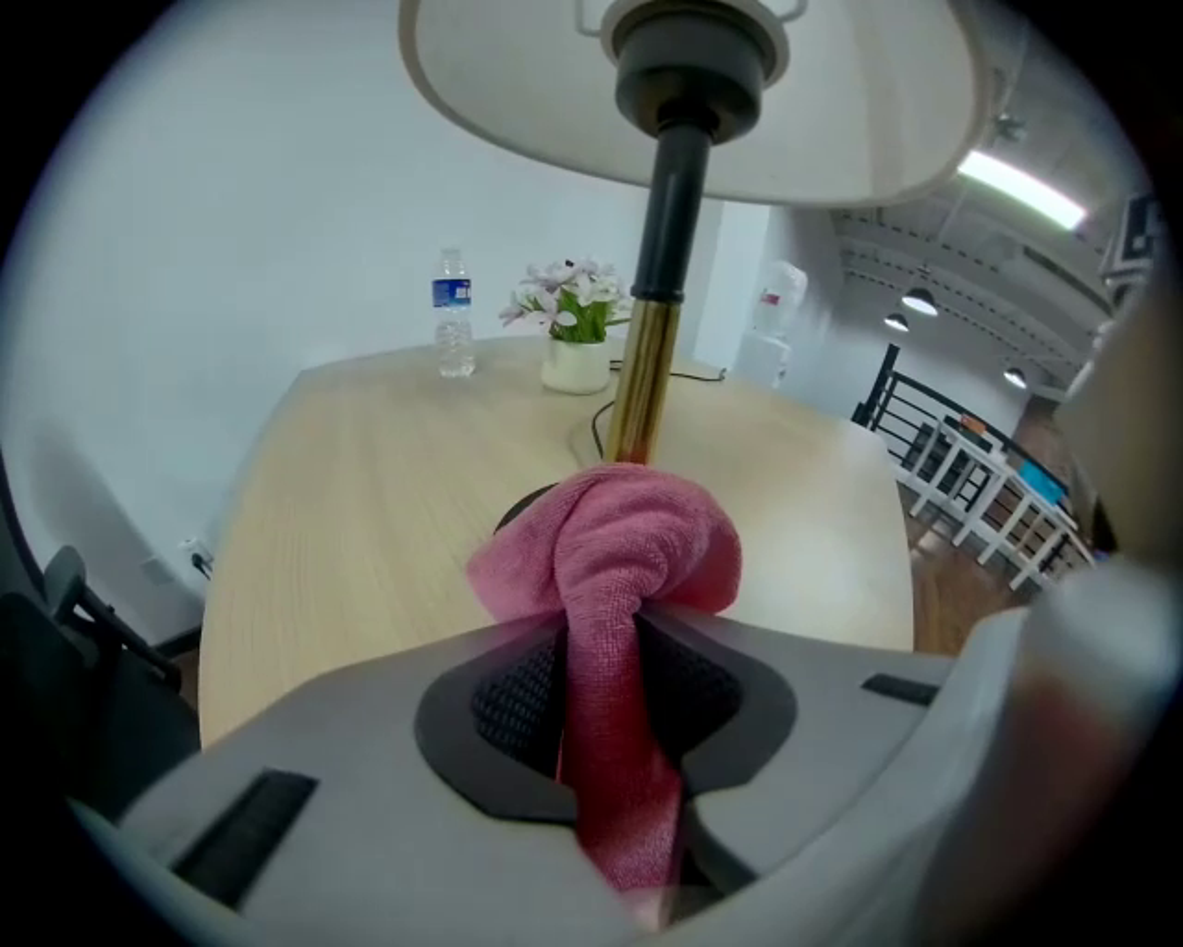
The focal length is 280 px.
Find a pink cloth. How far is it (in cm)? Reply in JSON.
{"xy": [618, 537], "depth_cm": 9.9}
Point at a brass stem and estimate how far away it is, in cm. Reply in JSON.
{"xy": [655, 320], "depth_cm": 8.3}
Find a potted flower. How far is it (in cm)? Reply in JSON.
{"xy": [573, 300], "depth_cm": 34.0}
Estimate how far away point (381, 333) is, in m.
0.579
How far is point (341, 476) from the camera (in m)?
0.201
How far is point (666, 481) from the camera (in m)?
0.108
